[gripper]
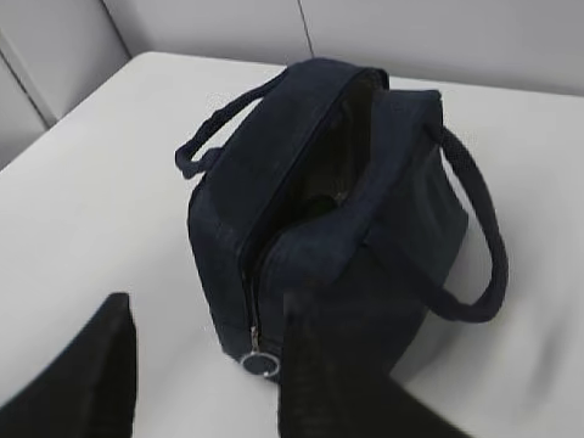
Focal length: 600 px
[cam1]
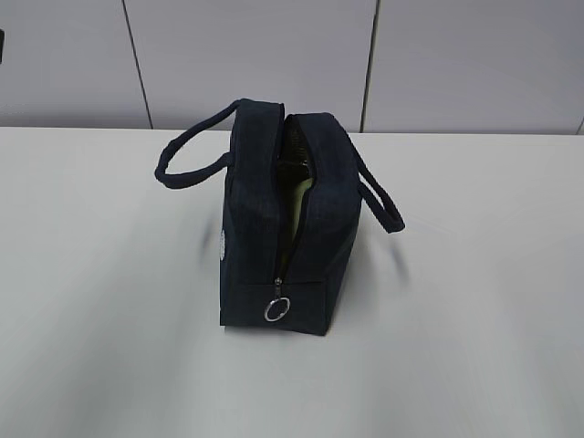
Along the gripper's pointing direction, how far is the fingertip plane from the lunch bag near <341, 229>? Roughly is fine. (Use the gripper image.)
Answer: 21 cm
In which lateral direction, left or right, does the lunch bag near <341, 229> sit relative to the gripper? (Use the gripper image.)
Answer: right
